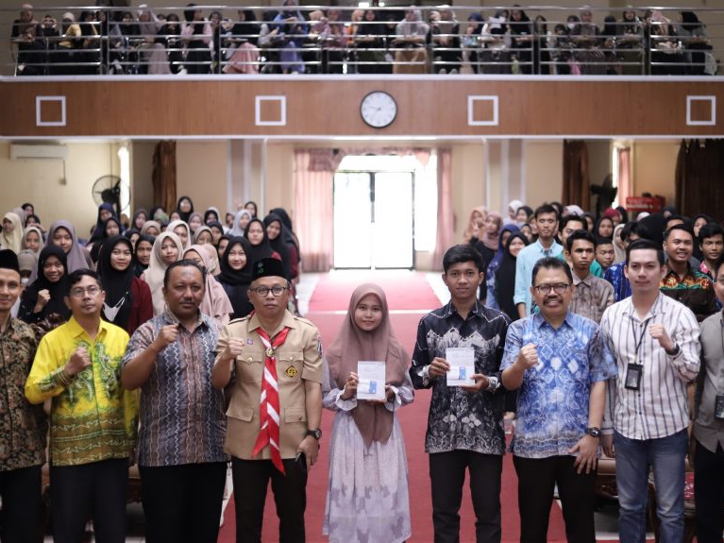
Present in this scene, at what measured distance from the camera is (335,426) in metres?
4.60

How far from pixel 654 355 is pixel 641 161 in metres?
16.8

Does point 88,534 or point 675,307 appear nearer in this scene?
point 675,307

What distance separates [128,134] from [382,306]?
40.3ft

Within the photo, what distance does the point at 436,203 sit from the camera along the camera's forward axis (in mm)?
21799

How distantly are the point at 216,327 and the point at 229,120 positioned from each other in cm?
1175

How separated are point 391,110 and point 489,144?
81.5 inches

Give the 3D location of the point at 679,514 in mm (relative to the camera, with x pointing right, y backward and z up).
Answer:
(1299, -4291, -994)

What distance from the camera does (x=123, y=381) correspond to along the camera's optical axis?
4352 mm

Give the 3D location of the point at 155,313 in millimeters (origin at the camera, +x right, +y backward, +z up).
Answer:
(-1460, -7554, -300)

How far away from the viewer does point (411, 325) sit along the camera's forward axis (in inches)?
537

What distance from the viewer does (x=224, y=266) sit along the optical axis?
829 cm

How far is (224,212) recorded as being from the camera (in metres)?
19.5

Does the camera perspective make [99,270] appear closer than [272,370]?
No

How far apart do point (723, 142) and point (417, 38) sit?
16.6 ft

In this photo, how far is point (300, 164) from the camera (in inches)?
855

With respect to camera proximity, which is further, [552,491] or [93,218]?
[93,218]

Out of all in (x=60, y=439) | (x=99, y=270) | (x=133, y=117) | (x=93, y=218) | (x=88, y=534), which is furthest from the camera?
(x=93, y=218)

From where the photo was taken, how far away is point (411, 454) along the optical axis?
7.22 meters

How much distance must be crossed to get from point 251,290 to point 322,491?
2230mm

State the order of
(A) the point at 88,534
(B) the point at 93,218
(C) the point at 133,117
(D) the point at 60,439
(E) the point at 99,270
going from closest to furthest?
(D) the point at 60,439
(A) the point at 88,534
(E) the point at 99,270
(C) the point at 133,117
(B) the point at 93,218

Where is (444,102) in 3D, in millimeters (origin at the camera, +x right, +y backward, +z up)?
(1238, -15932, 2548)

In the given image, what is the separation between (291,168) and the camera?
21.7 metres
